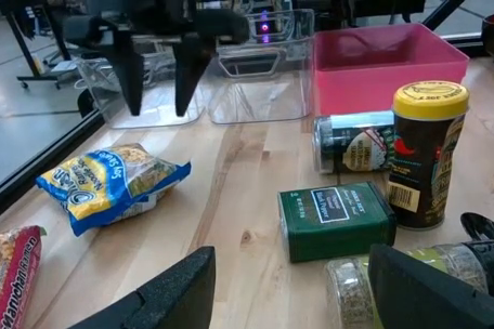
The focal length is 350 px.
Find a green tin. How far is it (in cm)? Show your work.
Pixel: (336, 218)
Edge pixels: (282, 228), (393, 214)
Size in the image = √((393 - 282)² + (228 - 214)²) = 112 px
Real size ≈ 8.2 cm
Distance from the camera = focal length · real size / size in the image = 350 · 8.2 / 112 = 25.6 cm
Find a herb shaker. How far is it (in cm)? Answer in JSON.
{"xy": [476, 261], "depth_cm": 19.6}
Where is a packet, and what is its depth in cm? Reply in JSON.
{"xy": [109, 183], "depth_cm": 33.1}
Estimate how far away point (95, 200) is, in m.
0.313
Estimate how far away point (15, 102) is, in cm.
367.1
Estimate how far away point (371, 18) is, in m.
1.084
